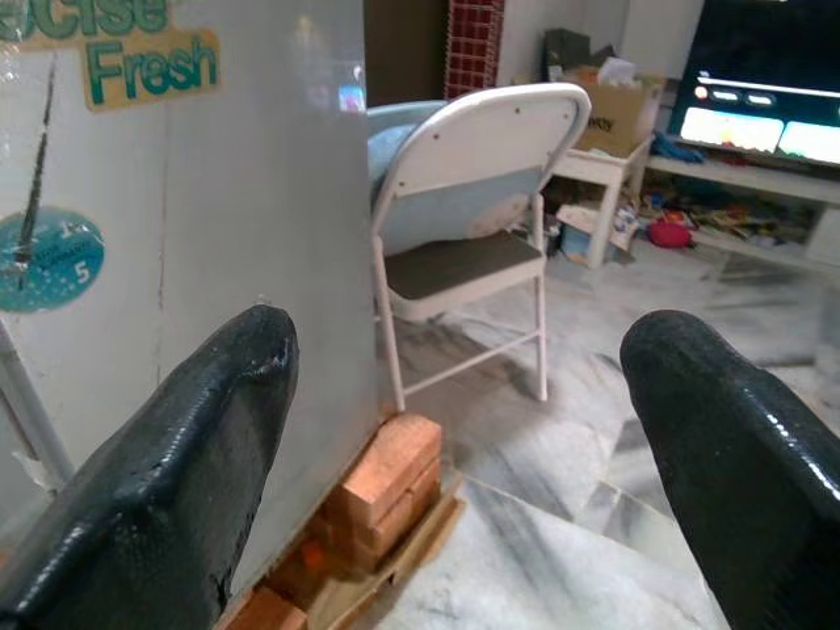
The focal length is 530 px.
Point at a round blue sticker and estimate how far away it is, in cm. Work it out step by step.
Position in the image: (47, 268)
Opposite edges: (51, 208), (51, 309)
Apparent size = 309 − 208 = 101 px
Physical size ≈ 6.9 cm
Distance = focal length × physical size ÷ apparent size = 530 × 6.9 ÷ 101 = 36.2 cm
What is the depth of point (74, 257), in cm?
36.8
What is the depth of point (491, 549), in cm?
95.2
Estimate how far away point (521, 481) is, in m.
1.08
